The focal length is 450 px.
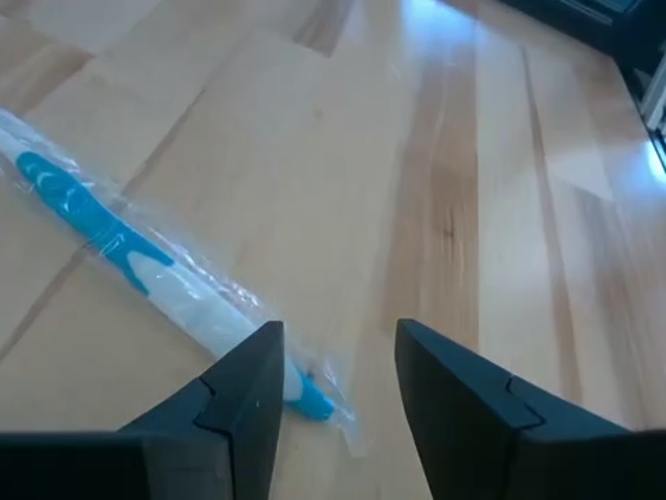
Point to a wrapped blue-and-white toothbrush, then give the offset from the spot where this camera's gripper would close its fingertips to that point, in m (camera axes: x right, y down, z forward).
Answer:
(113,238), offset (-0.066, -0.024, 0.015)

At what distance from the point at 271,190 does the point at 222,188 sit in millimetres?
19

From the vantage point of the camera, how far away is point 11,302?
0.114 meters

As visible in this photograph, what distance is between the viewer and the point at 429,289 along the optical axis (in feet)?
0.561

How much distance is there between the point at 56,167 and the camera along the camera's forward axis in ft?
0.433

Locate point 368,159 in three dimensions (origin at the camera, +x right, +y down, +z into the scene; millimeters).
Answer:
(16, -41, 205)

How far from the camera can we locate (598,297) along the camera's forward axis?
8.07 inches

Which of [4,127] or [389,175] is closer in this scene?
[4,127]

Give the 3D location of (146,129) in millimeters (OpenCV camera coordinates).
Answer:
(-71, -46, 167)

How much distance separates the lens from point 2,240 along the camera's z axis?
0.400 ft

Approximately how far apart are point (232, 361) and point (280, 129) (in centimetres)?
13.7

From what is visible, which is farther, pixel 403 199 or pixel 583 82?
pixel 583 82

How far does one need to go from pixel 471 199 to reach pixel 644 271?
9.8cm

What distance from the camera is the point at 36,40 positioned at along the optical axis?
17.4 centimetres

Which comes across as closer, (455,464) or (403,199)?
(455,464)

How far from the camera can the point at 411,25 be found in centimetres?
31.2

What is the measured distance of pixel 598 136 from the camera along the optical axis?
309 mm

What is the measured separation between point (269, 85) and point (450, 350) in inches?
6.55
